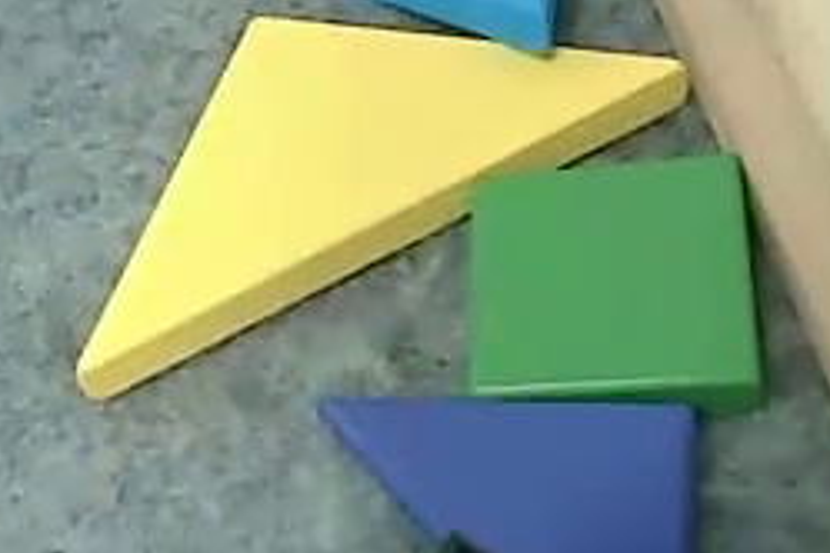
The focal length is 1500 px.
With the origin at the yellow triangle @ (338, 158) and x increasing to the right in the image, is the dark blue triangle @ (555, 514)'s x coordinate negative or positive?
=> positive
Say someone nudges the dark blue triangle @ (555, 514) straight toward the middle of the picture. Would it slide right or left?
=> left
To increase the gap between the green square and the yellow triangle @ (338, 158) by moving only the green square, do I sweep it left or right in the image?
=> right
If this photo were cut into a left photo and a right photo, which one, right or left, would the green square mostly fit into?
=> right
